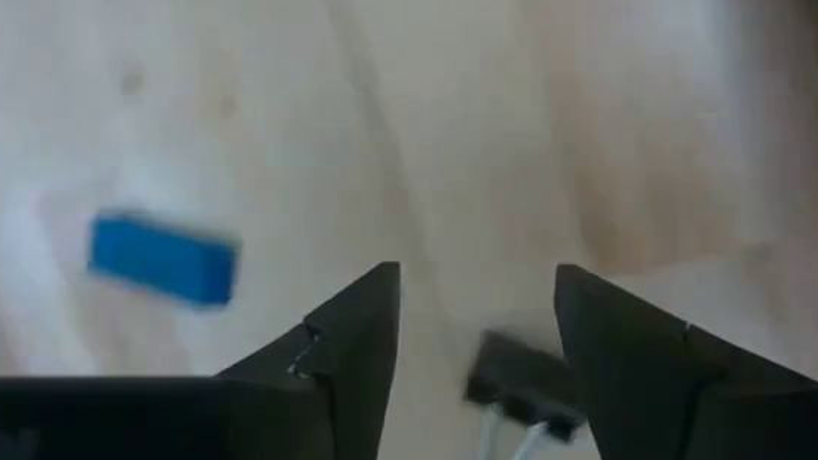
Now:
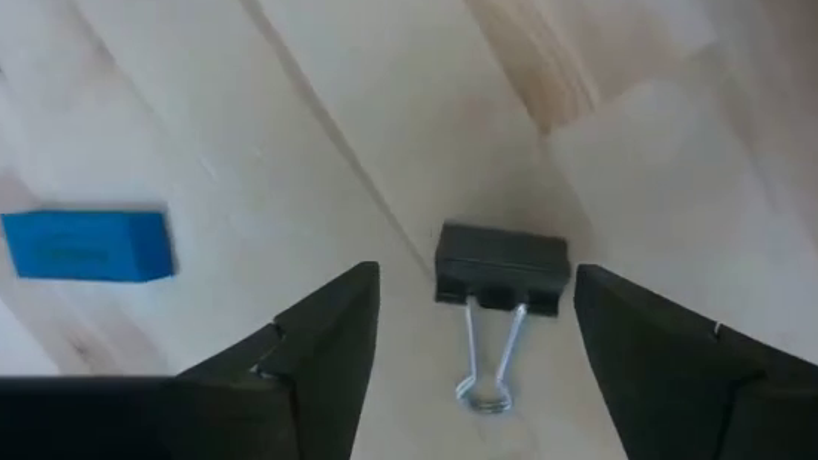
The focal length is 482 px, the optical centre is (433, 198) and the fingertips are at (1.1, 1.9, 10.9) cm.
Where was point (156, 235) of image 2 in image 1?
[223, 264]
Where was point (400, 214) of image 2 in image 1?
[449, 310]
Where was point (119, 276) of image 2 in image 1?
[179, 294]
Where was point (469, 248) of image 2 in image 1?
[501, 358]
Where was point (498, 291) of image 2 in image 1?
[521, 403]
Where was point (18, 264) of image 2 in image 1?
[93, 265]
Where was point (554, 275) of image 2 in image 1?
[572, 402]
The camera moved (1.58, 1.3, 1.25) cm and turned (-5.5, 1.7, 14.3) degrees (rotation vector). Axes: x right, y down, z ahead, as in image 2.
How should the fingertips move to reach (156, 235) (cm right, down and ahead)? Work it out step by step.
Same point in image 1: (223, 264)
Lens distortion: small
Without the rotation = (223, 264) rotated by (5.5, -1.7, -14.3) degrees = (226, 270)
Shift in x = 226 − 156 = 70 px
Pixels from centre = 226 − 433 = -207 px
Depth = (focal length × move right − pixels from centre × move ahead) ÷ shift = (482 × 1.58 − (-207) × 1.25) ÷ 70 = (761.56 − (-258.75)) ÷ 70 = 1020.31 ÷ 70 = 14.6 cm
Right of the camera = (x − centre x) × depth ÷ focal length = (156 − 433) × 14.6 ÷ 482 = -8.4 cm
Down from the camera = (y − centre y) × depth ÷ focal length = (235 − 198) × 14.6 ÷ 482 = 1.1 cm
Offset = (right, down, depth) − fingertips = (-8.4, 1.1, 14.6) − (1.1, 1.9, 10.9) = (-9.5, -0.8, 3.7) cm
Is that point where the fingertips would close? no
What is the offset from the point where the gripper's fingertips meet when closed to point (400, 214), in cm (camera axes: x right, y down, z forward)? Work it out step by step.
Same point in image 1: (449, 310)
Lens distortion: small
Without the rotation = (449, 310) rotated by (5.5, -1.7, -14.3) degrees = (456, 257)
Shift in x = 456 − 400 = 56 px
Pixels from centre = 456 − 433 = 23 px
Depth = (focal length × move right − pixels from centre × move ahead) ÷ shift = (482 × 1.58 − 23 × 1.25) ÷ 56 = (761.56 − 28.75) ÷ 56 = 732.81 ÷ 56 = 13.1 cm
Right of the camera = (x − centre x) × depth ÷ focal length = (400 − 433) × 13.1 ÷ 482 = -0.9 cm
Down from the camera = (y − centre y) × depth ÷ focal length = (214 − 198) × 13.1 ÷ 482 = 0.4 cm
Offset = (right, down, depth) − fingertips = (-0.9, 0.4, 13.1) − (1.1, 1.9, 10.9) = (-2.0, -1.5, 2.2) cm
Is that point where the fingertips would close? no
